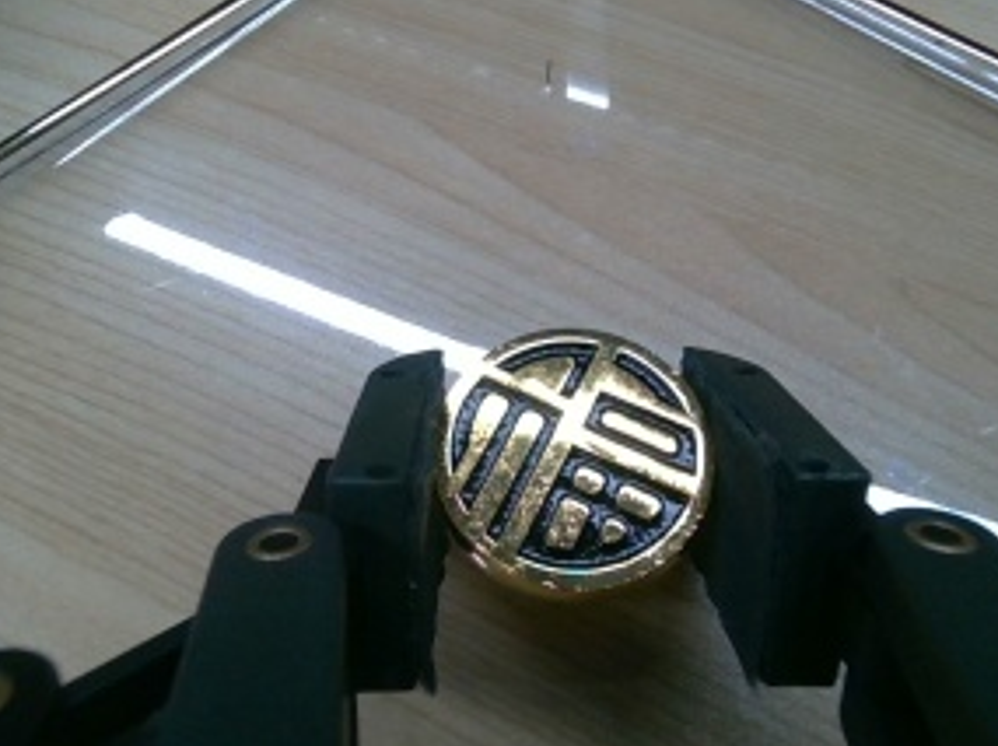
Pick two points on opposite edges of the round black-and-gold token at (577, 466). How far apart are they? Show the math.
Actual size ~ 3.1 cm
Opposite edges: (577, 330), (577, 593)
Size in the image = 593 - 330 = 263 px
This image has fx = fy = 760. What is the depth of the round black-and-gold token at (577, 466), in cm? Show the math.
Distance from the camera = focal length * actual size / size in the image = 760 * 3.1 / 263 = 9.0 cm
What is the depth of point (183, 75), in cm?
15.8
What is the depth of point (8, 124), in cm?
15.2
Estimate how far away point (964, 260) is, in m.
0.137
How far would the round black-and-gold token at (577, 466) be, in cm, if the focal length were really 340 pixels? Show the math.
Distance from the camera = focal length * actual size / size in the image = 340 * 3.1 / 263 = 4.0 cm
